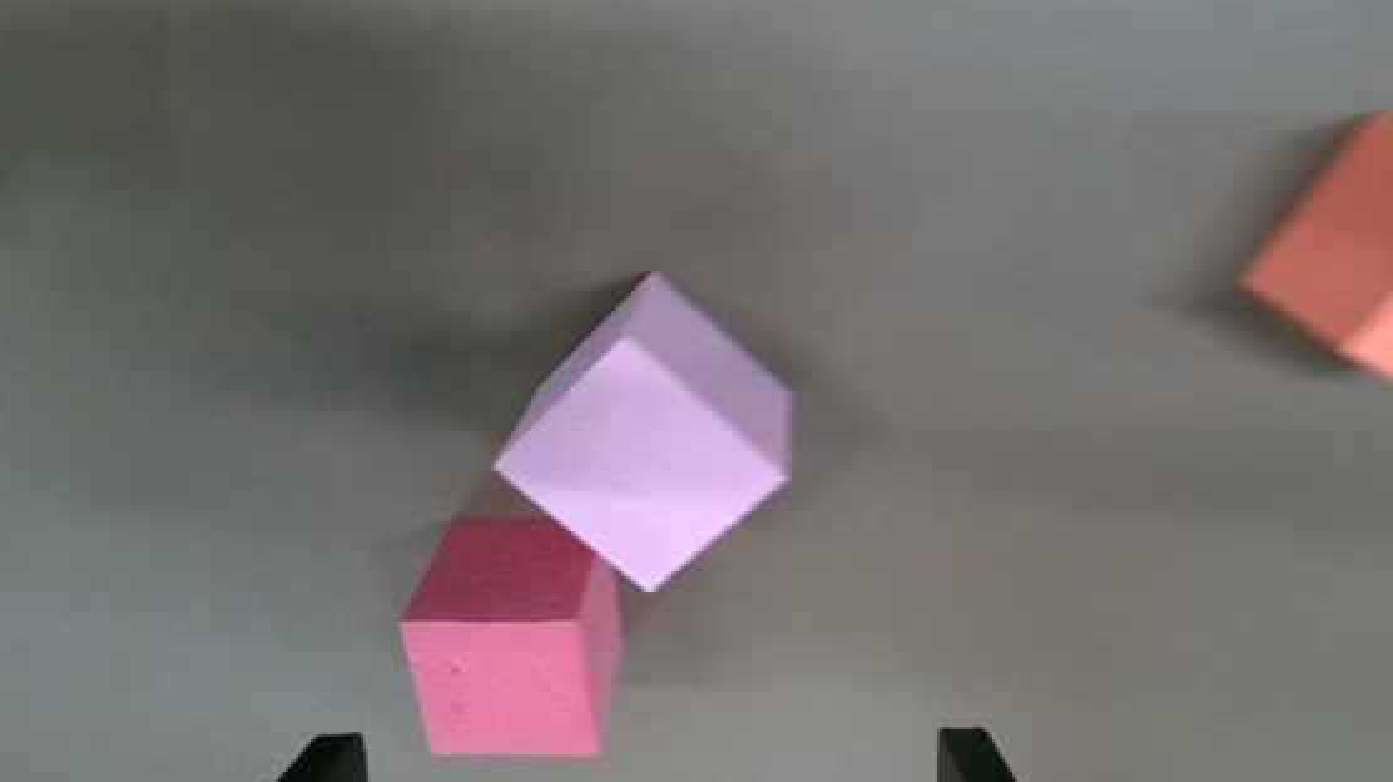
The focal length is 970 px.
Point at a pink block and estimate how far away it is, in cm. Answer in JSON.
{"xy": [652, 439], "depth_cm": 27.7}
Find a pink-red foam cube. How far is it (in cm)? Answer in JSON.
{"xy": [1389, 264], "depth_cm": 24.6}
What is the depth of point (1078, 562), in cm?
35.2
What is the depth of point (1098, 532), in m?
0.346
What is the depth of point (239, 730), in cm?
41.7
